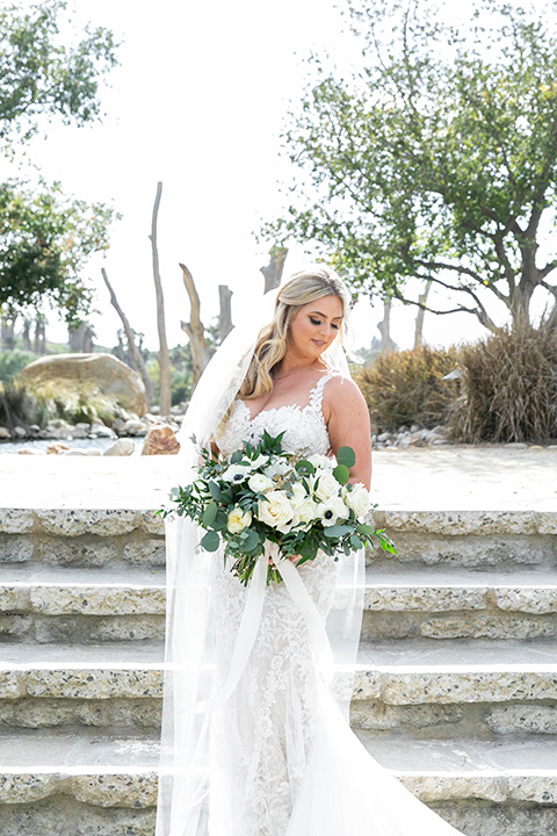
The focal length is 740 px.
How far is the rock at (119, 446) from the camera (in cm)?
875.0
